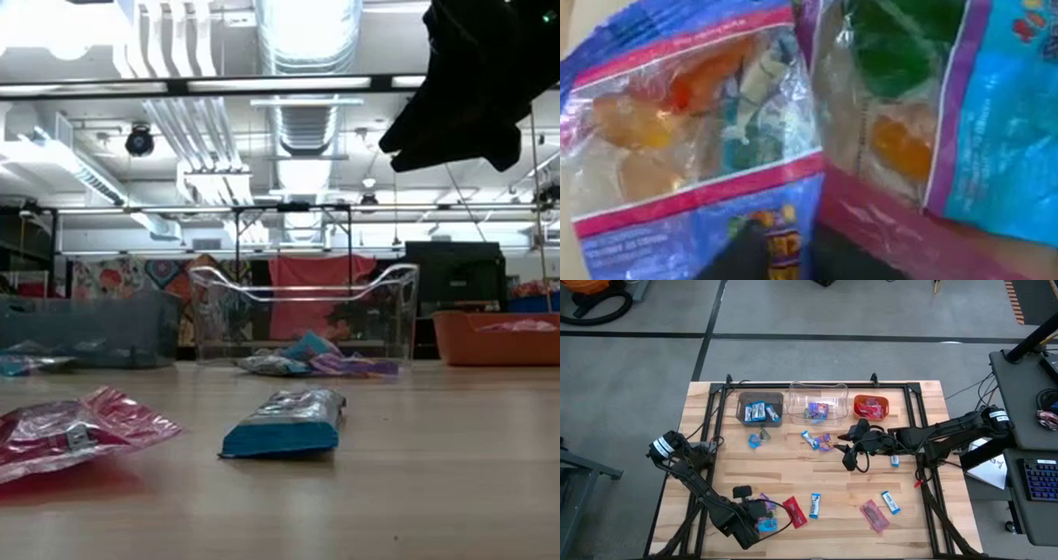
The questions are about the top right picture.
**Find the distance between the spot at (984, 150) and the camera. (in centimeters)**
Around 11.5 cm

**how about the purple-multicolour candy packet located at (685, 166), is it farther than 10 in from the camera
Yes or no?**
No

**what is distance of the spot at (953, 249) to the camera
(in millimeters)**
Around 119 mm

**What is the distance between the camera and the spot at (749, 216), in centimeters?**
Around 10.9 cm

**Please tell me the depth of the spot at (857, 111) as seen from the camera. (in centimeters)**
Around 11.5 cm

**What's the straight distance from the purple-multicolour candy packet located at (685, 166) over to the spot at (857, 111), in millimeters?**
Around 42 mm

